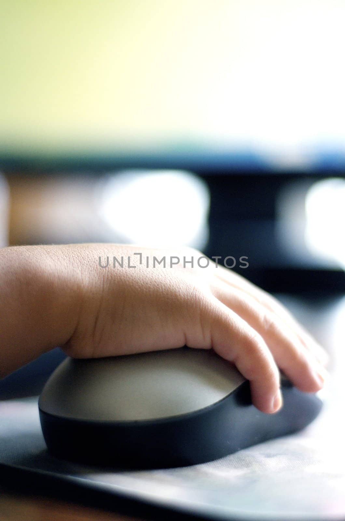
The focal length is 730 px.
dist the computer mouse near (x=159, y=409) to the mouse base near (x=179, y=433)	1 centimeter.
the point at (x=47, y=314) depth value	27 centimeters.
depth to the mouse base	25 centimeters.
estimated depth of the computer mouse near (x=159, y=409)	25 centimeters.
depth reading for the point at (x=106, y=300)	28 centimeters.
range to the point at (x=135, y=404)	25 centimeters.
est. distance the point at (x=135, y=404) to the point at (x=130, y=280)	5 centimeters.
